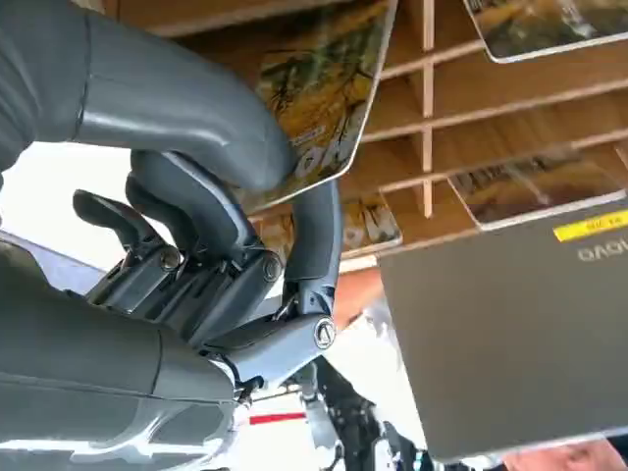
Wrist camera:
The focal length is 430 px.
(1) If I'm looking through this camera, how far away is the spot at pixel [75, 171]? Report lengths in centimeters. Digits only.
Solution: 30.2
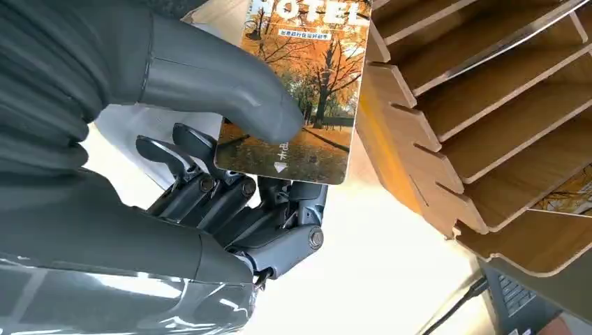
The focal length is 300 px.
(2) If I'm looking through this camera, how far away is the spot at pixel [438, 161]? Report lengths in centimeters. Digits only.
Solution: 15.6
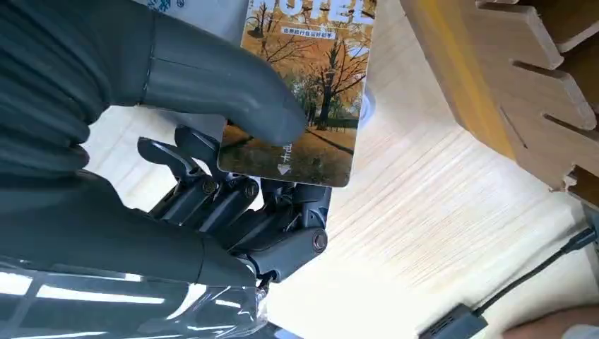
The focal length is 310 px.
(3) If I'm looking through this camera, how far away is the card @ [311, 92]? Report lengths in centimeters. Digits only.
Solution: 11.9
